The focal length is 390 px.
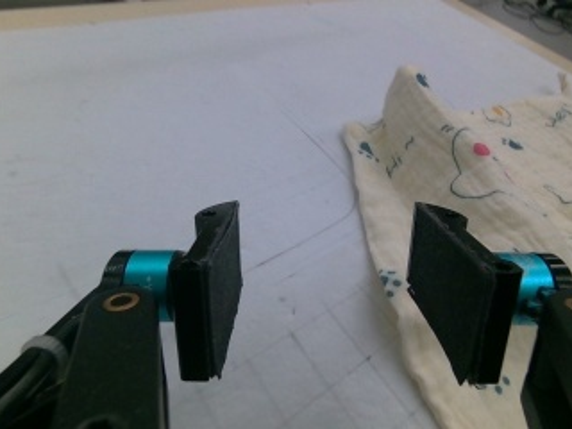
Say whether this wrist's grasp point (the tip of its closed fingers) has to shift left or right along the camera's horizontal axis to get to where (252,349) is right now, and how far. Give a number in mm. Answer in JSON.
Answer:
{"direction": "left", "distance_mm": 23}

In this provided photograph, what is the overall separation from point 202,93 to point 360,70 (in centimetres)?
13.0

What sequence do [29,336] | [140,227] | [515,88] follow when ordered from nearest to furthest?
[29,336] < [140,227] < [515,88]

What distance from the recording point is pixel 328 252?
0.577 ft

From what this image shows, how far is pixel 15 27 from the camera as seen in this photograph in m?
0.25

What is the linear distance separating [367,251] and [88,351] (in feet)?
0.47

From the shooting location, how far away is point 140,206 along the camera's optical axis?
0.17 metres

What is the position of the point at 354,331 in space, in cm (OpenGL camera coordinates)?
(2.7, -4.6, -15.3)

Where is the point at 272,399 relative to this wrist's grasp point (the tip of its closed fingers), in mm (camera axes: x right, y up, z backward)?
(-15, -56, -18)

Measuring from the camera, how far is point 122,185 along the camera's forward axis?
0.18m

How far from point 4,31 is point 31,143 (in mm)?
119

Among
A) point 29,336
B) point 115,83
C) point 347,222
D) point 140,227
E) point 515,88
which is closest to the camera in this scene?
point 29,336

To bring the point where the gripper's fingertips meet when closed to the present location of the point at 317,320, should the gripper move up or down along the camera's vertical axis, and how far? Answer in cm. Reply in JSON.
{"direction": "down", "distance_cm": 3.6}

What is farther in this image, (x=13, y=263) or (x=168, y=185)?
(x=168, y=185)

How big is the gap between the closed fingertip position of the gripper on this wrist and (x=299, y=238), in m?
0.07

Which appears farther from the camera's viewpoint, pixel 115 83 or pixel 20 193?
pixel 115 83

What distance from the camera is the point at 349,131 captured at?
237mm

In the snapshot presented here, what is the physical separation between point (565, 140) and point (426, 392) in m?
0.24

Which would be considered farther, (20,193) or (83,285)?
(20,193)

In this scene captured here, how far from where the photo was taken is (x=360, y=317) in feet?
0.52

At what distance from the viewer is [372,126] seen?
238 millimetres

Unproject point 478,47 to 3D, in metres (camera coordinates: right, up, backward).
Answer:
(0.193, 0.168, -0.385)

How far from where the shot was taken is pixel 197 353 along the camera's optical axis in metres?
0.07

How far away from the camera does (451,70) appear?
333 millimetres

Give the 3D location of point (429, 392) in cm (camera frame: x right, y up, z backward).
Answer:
(5.2, -6.5, -14.0)

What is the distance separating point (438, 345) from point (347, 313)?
0.118 ft

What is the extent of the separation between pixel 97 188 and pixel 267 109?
0.369 feet
